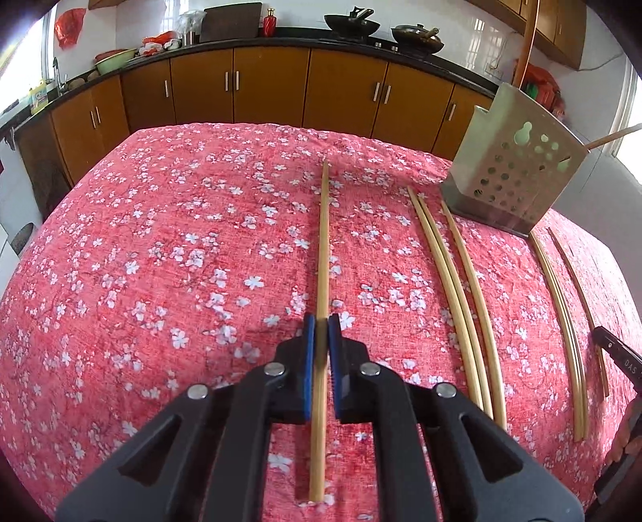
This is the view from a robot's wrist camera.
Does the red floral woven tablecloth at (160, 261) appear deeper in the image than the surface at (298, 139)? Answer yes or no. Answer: no
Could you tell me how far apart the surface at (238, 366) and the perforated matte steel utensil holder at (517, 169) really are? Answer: ~26.3 centimetres
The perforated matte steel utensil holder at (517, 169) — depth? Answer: ~15.9 centimetres
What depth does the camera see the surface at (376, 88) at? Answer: ~96.1 centimetres
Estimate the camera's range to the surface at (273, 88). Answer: ~96.8 centimetres
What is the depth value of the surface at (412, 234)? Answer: ~18.4 centimetres
